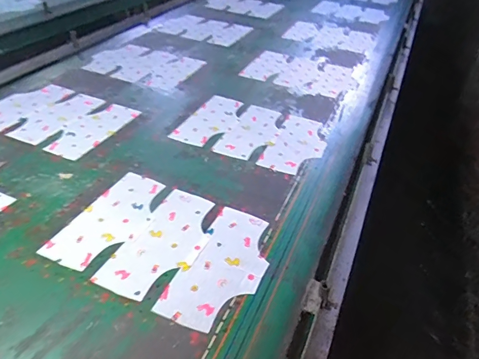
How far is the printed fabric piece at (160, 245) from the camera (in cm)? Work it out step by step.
Endpoints: (207, 200), (118, 295)
Actual span ≈ 28.3 cm
Apparent span = √((207 - 118)² + (295 - 200)²) = 130 px
Focal length ≈ 390 px
Depth = focal length × actual span / apparent span = 390 × 28.3 / 130 = 84.9 cm
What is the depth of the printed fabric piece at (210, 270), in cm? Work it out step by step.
Endpoints: (261, 218), (183, 326)
Actual span ≈ 27.2 cm
Apparent span = √((261 - 183)² + (326 - 218)²) = 133 px
Depth = focal length × actual span / apparent span = 390 × 27.2 / 133 = 79.8 cm
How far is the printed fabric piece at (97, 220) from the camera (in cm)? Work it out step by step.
Endpoints: (60, 264), (157, 181)
Actual span ≈ 29.2 cm
Apparent span = √((157 - 60)² + (264 - 181)²) = 128 px
Depth = focal length × actual span / apparent span = 390 × 29.2 / 128 = 89.0 cm
